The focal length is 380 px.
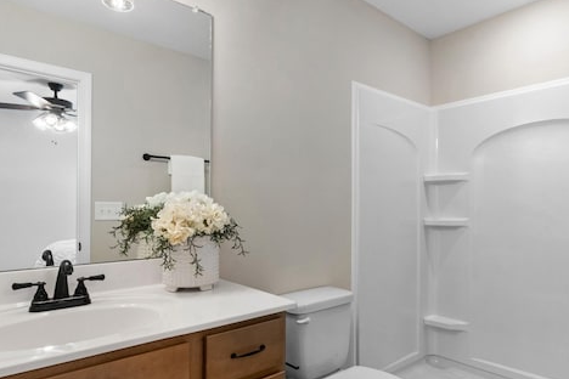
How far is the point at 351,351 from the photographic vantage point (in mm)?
2175

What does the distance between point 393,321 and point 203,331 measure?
1.77 meters

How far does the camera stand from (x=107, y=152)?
148cm

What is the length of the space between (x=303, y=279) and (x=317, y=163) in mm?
647

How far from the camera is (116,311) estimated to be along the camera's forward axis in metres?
1.24

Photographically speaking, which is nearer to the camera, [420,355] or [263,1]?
[263,1]

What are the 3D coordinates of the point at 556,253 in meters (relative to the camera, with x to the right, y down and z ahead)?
(1.64, 0.39, 2.16)

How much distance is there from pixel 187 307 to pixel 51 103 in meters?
0.86

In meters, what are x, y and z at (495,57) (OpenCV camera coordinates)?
(1.43, -0.89, 2.53)

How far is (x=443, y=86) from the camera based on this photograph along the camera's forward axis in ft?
9.27

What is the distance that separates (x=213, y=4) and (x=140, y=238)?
3.53 ft

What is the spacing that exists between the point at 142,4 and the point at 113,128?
51cm

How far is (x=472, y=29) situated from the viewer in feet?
8.77

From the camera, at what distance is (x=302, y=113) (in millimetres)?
2050

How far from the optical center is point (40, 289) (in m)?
1.22

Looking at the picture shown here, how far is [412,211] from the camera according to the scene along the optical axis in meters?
2.64

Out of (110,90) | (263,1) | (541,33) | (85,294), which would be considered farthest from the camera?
(541,33)

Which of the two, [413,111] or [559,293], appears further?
[413,111]

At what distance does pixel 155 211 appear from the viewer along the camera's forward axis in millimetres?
1515

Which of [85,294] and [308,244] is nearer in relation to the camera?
[85,294]

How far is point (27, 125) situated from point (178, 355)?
3.09ft

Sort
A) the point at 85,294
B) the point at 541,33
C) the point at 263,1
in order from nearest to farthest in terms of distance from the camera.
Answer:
the point at 85,294 < the point at 263,1 < the point at 541,33

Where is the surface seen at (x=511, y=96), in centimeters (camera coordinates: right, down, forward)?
(146, -60, 238)
